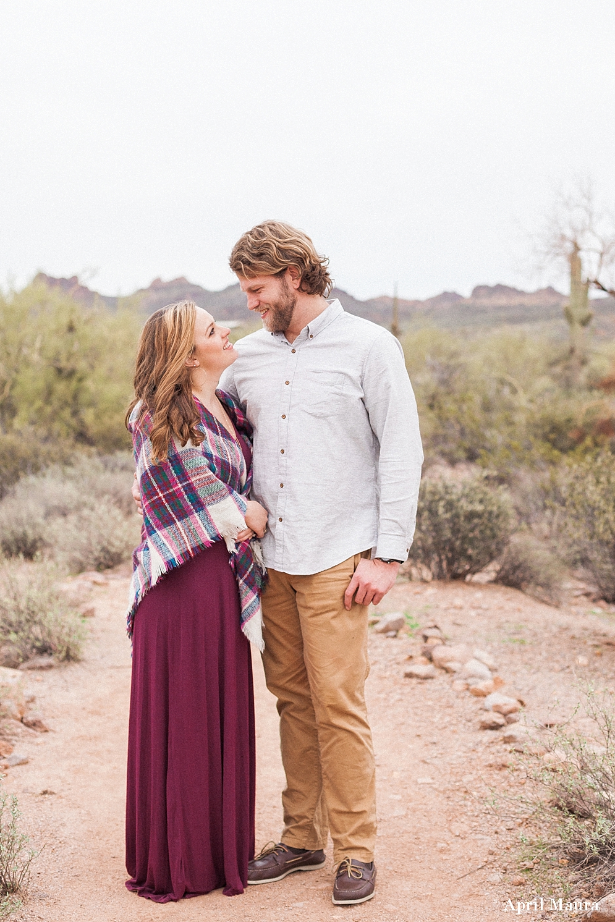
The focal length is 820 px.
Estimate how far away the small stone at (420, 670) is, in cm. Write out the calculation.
Edge pixels: (403, 672), (437, 671)
Actual size ≈ 20.8 cm
Size in pixels = √((437 − 403)² + (672 − 671)²) = 34 px
Depth = focal length × actual size ÷ size in pixels = 820 × 20.8 ÷ 34 = 501.6 cm
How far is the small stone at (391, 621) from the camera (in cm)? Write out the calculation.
Edge pixels: (374, 625), (404, 620)
Actual size ≈ 21.9 cm
Size in pixels = √((404 − 374)² + (625 − 620)²) = 30 px
Depth = focal length × actual size ÷ size in pixels = 820 × 21.9 ÷ 30 = 598.6 cm
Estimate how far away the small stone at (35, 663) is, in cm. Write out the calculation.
Edge pixels: (19, 664), (55, 663)
Actual size ≈ 23.1 cm
Size in pixels = √((55 − 19)² + (664 − 663)²) = 36 px
Depth = focal length × actual size ÷ size in pixels = 820 × 23.1 ÷ 36 = 526.2 cm
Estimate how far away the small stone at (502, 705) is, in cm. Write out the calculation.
Edge pixels: (484, 699), (519, 709)
Actual size ≈ 19.6 cm
Size in pixels = √((519 − 484)² + (709 − 699)²) = 36 px
Depth = focal length × actual size ÷ size in pixels = 820 × 19.6 ÷ 36 = 446.4 cm
